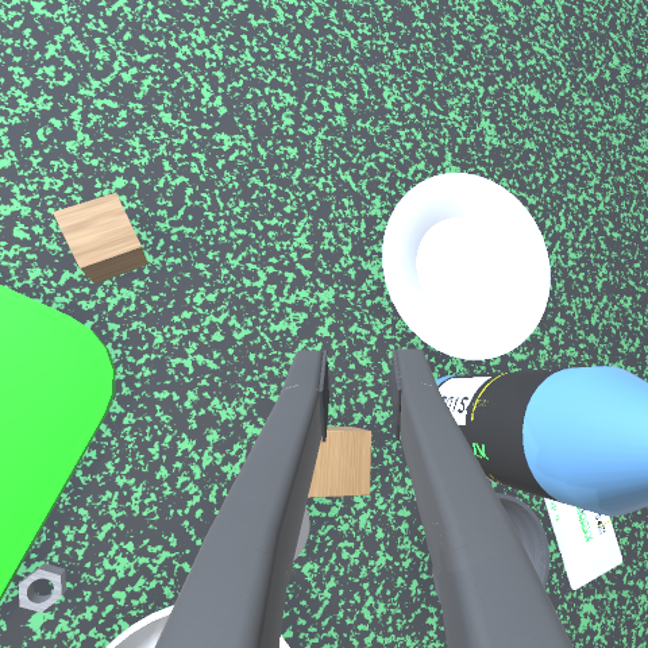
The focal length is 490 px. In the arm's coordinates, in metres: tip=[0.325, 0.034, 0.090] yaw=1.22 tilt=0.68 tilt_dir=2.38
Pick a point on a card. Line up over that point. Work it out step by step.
Card: pixel (583, 542)
Spot straight below the gripper: (273, 382)
Gap right in the picture ≈ 0.244 m
Gap up in the picture ≈ -0.126 m
Picture right, in the arm's axes = (cos(yaw), sin(yaw)) = (cos(1.22), sin(1.22)) = (0.344, 0.939)
Picture up, in the arm's axes = (-sin(yaw), cos(yaw)) = (-0.939, 0.344)
Move = gap right × picture right + gap up × picture up = 0.244 × (0.344, 0.939) + (-0.126) × (-0.939, 0.344) = (0.202, 0.186) m
Goal = tip + move = (0.325, 0.034) + (0.202, 0.186) = (0.527, 0.220) m
Length of the move = √(0.202² + 0.186²) = 0.275 m
Lined up already (within 0.02 m)? 0.275 ≥ 0.02, so no
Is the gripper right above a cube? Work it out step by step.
Cube: pixel (343, 463)
Spot straight below the gripper: (273, 382)
Gap right in the picture ≈ 0.037 m
Gap up in the picture ≈ -0.049 m
Picture right, in the arm's axes = (cos(yaw), sin(yaw)) = (cos(1.22), sin(1.22)) = (0.344, 0.939)
Picture up, in the arm's axes = (-sin(yaw), cos(yaw)) = (-0.939, 0.344)
Move = gap right × picture right + gap up × picture up = 0.037 × (0.344, 0.939) + (-0.049) × (-0.939, 0.344) = (0.059, 0.018) m
Goal = tip + move = (0.325, 0.034) + (0.059, 0.018) = (0.384, 0.052) m
Length of the move = √(0.059² + 0.018²) = 0.062 m
Lined up (within 0.02 m)? 0.062 ≥ 0.02, so no
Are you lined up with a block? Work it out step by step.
Block: pixel (101, 238)
Spot straight below the gripper: (273, 382)
Gap right in the picture ≈ -0.098 m
Gap up in the picture ≈ 0.077 m
Picture right, in the arm's axes = (cos(yaw), sin(yaw)) = (cos(1.22), sin(1.22)) = (0.344, 0.939)
Picture up, in the arm's axes = (-sin(yaw), cos(yaw)) = (-0.939, 0.344)
Move = gap right × picture right + gap up × picture up = -0.098 × (0.344, 0.939) + 0.077 × (-0.939, 0.344) = (-0.106, -0.066) m
Goal = tip + move = (0.325, 0.034) + (-0.106, -0.066) = (0.219, -0.032) m
Length of the move = √((-0.106)² + (-0.066)²) = 0.125 m
Lined up (within 0.02 m)? 0.125 ≥ 0.02, so no
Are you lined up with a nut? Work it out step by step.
Nut: pixel (37, 600)
Spot straight below the gripper: (273, 382)
Gap right in the picture ≈ -0.125 m
Gap up in the picture ≈ -0.115 m
Picture right, in the arm's axes = (cos(yaw), sin(yaw)) = (cos(1.22), sin(1.22)) = (0.344, 0.939)
Picture up, in the arm's axes = (-sin(yaw), cos(yaw)) = (-0.939, 0.344)
Move = gap right × picture right + gap up × picture up = -0.125 × (0.344, 0.939) + (-0.115) × (-0.939, 0.344) = (0.065, -0.157) m
Goal = tip + move = (0.325, 0.034) + (0.065, -0.157) = (0.390, -0.123) m
Length of the move = √(0.065² + (-0.157)²) = 0.170 m
Lined up (within 0.02 m)? 0.170 ≥ 0.02, so no
